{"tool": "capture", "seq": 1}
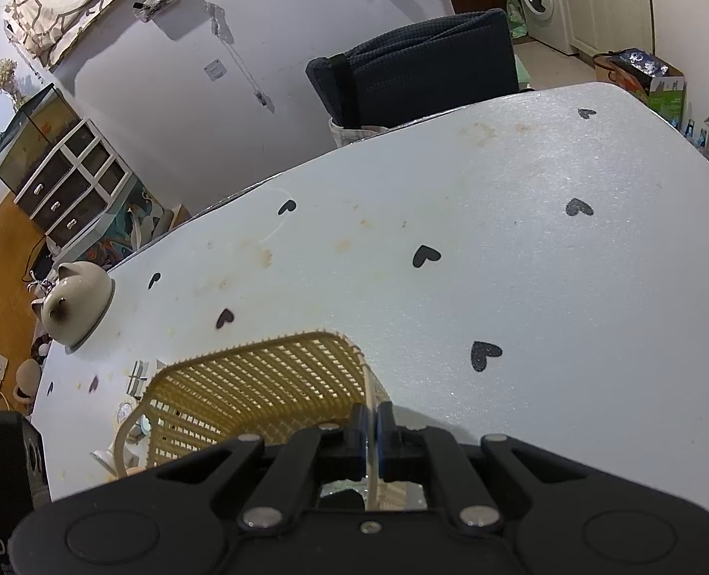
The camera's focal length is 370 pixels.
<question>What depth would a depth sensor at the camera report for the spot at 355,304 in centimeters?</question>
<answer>34.5 centimeters</answer>
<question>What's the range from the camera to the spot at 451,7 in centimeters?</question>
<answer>80.2 centimeters</answer>
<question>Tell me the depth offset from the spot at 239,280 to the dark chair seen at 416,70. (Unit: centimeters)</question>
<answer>12.4 centimeters</answer>
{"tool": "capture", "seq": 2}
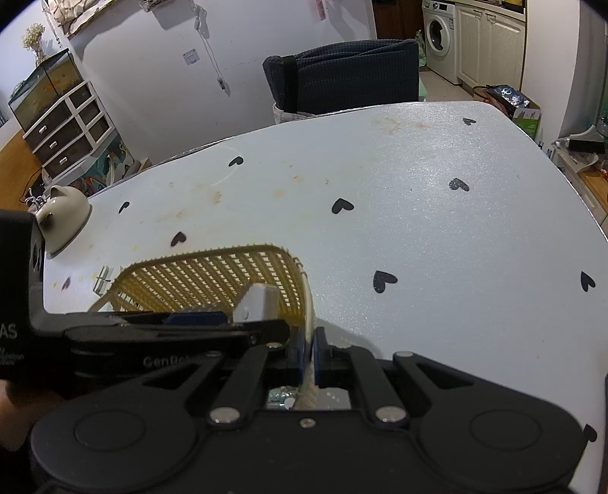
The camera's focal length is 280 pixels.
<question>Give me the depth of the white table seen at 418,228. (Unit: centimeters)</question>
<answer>30.4 centimeters</answer>
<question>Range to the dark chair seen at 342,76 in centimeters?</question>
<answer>55.0 centimeters</answer>
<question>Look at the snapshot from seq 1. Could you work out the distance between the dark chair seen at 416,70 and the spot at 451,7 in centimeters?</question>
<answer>50.8 centimeters</answer>
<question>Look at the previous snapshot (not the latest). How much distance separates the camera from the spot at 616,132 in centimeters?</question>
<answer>34.0 centimeters</answer>
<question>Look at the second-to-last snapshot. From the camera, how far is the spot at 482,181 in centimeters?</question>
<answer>37.4 centimeters</answer>
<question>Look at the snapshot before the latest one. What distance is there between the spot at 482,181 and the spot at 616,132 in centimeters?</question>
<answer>19.9 centimeters</answer>
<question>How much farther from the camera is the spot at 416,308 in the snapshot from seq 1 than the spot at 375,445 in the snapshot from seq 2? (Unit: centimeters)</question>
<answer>27.1 centimeters</answer>
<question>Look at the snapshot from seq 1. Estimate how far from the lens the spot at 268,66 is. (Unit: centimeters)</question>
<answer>92.6 centimeters</answer>
